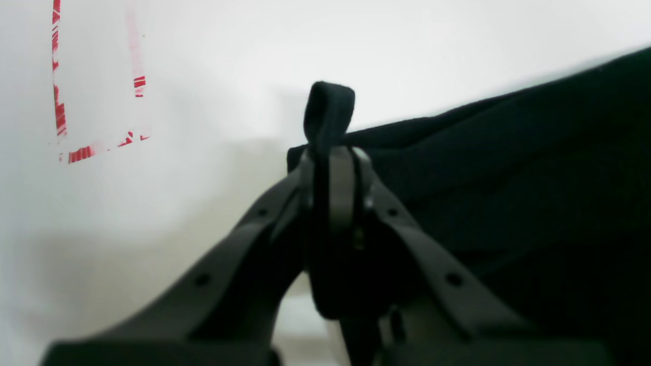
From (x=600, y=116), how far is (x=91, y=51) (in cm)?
31.2

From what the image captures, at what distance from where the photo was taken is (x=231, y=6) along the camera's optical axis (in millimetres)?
182

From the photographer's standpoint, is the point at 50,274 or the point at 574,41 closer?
the point at 574,41

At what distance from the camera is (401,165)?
132mm

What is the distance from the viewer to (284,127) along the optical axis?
0.162 meters

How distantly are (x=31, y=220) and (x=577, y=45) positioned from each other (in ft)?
1.171

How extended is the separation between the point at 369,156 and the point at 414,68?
0.165 ft

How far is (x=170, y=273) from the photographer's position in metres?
0.175

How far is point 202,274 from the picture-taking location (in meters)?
0.066

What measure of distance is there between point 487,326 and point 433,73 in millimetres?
121

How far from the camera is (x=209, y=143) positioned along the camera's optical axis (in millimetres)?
176

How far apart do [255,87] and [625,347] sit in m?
0.206

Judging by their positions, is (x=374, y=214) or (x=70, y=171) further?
(x=70, y=171)

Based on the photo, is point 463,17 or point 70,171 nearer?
point 463,17

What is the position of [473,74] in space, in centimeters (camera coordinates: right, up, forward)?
(7.0, 5.1, 13.5)

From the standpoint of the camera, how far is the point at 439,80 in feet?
0.457

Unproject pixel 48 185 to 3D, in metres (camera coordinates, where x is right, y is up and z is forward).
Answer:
(-0.206, -0.002, 0.218)

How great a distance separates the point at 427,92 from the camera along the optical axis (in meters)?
0.141

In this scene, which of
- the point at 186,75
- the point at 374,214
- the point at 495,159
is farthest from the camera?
the point at 186,75

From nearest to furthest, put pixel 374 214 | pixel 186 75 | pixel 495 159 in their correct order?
pixel 374 214
pixel 495 159
pixel 186 75

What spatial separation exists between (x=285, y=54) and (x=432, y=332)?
0.510 ft

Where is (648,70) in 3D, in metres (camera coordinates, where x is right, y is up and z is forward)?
(0.126, 0.044, 0.108)

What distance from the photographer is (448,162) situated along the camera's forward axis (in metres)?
0.127
